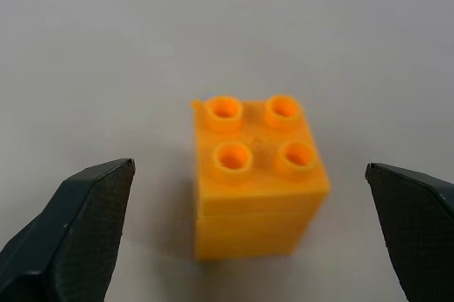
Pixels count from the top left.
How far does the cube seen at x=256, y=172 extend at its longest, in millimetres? 49mm
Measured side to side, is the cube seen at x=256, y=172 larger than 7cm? nope
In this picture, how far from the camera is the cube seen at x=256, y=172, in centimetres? 9.2cm
